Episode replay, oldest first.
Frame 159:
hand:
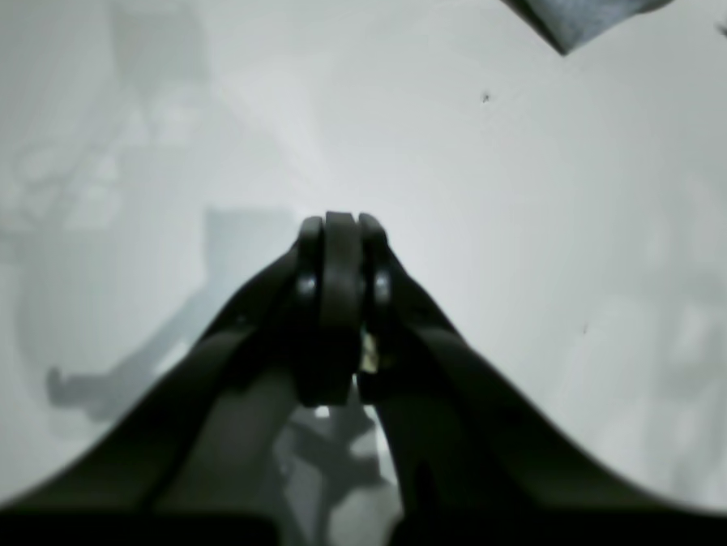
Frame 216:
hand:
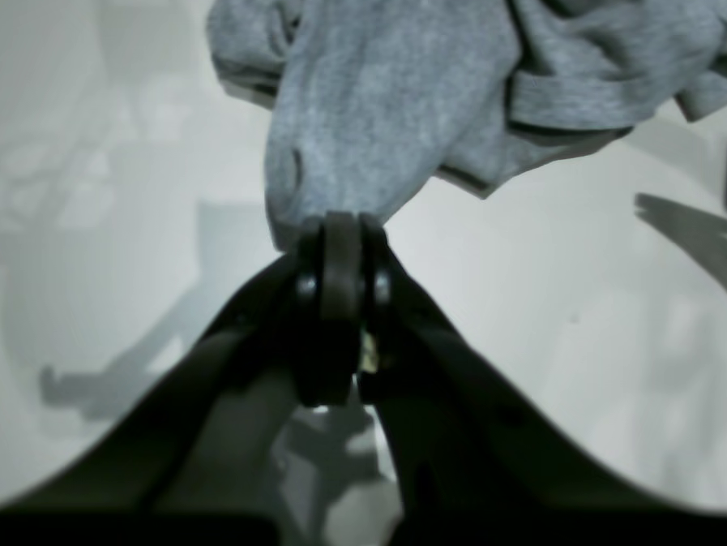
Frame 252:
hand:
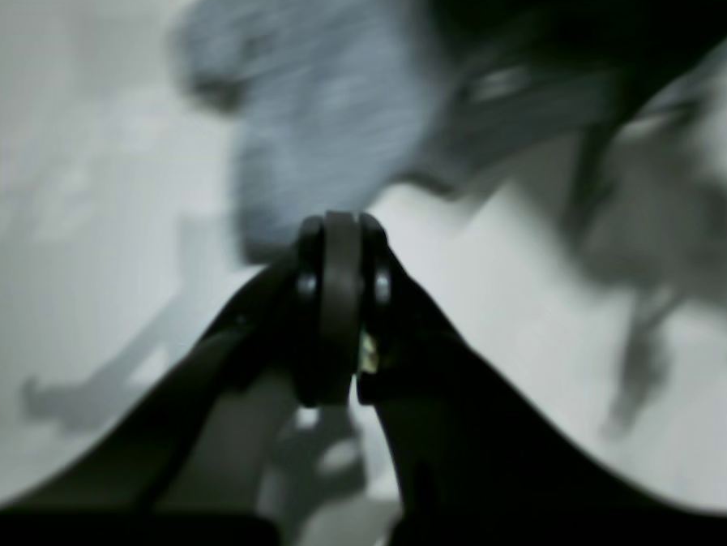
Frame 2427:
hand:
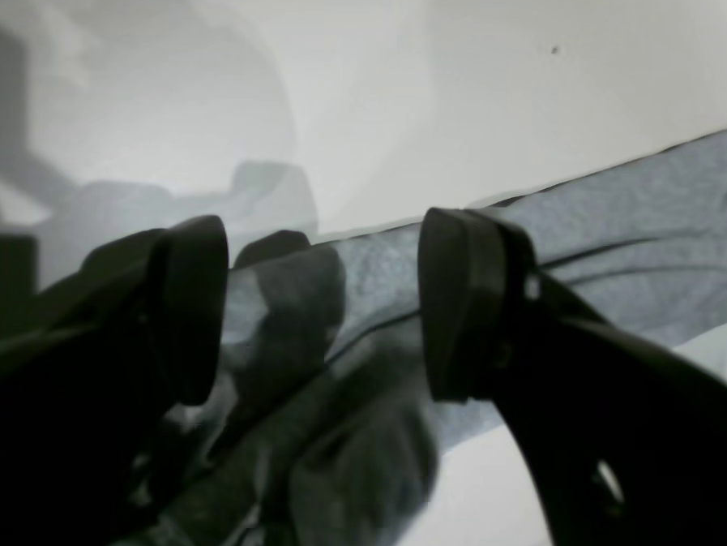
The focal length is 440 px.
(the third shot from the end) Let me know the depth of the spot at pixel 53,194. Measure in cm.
18.2cm

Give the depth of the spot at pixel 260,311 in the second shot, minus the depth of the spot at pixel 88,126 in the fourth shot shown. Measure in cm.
-5.0cm

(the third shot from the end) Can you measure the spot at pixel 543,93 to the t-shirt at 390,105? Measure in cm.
7.2cm

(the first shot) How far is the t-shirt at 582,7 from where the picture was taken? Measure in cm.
22.7cm

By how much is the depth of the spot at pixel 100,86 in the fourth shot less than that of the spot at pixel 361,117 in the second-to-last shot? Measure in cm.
8.1cm

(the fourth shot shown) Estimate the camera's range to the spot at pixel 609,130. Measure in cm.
26.5cm

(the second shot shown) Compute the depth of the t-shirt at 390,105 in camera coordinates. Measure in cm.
18.8cm

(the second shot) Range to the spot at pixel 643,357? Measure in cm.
21.0cm

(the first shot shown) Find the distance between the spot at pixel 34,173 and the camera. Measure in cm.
18.7cm

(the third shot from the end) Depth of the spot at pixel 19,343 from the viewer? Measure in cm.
17.0cm

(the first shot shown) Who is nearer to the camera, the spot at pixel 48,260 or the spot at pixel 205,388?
the spot at pixel 205,388

